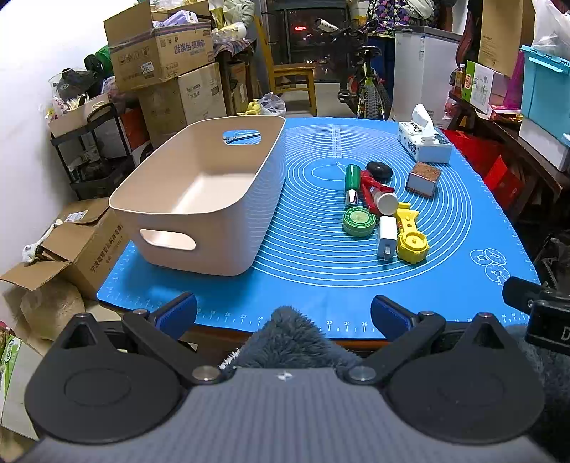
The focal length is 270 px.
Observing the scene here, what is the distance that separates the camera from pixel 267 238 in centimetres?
39.1

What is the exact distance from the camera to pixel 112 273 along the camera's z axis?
35.3 centimetres

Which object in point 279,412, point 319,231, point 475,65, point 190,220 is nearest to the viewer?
point 279,412

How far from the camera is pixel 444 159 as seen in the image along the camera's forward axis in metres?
0.520

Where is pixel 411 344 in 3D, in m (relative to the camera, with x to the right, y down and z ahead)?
(0.038, 0.034, 0.069)

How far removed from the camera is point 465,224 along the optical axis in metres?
0.378

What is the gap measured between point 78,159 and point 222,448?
1432 millimetres

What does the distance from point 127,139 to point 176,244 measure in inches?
37.53

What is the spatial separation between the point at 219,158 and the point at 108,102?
2.712 ft

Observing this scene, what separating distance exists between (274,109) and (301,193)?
1.657 meters

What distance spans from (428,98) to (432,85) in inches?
3.65

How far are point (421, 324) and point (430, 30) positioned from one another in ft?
5.630

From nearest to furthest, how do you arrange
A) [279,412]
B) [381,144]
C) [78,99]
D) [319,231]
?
[279,412]
[319,231]
[381,144]
[78,99]

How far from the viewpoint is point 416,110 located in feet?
1.772

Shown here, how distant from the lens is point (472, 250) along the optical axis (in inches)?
13.19

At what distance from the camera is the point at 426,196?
1.432 ft

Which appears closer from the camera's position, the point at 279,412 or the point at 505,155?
the point at 279,412

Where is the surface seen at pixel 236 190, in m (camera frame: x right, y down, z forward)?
(-0.097, -0.077, 0.487)

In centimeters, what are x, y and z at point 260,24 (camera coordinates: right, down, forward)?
(-20.8, -160.1, 157.4)

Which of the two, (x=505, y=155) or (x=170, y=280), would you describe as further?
(x=505, y=155)

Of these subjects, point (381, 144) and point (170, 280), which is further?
point (381, 144)

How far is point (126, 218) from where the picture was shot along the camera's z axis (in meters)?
0.277

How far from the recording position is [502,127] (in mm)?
728
